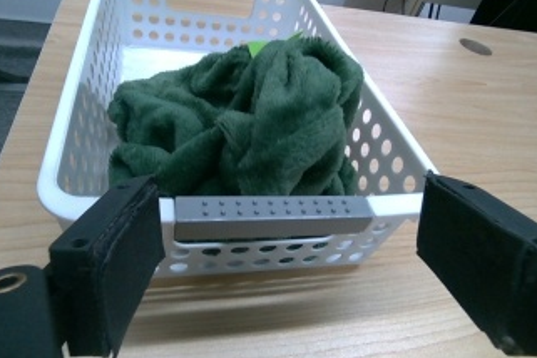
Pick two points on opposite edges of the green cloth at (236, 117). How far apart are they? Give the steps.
True size: about 14.8 cm
Endpoints: (109, 117), (353, 117)
Apparent size = 353 - 109 = 244 px
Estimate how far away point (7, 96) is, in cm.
110.7
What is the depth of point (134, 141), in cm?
22.6
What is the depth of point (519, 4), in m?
1.15
